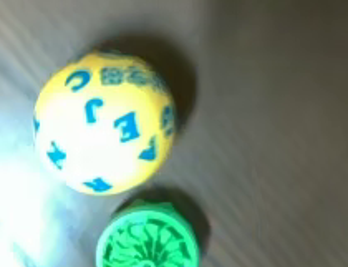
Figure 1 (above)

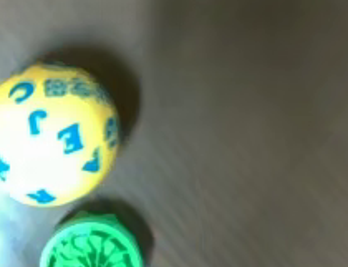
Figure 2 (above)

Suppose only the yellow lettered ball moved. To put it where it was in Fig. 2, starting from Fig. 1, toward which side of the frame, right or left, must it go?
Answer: Left.
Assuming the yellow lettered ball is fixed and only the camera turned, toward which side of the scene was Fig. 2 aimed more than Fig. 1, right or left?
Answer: Right.
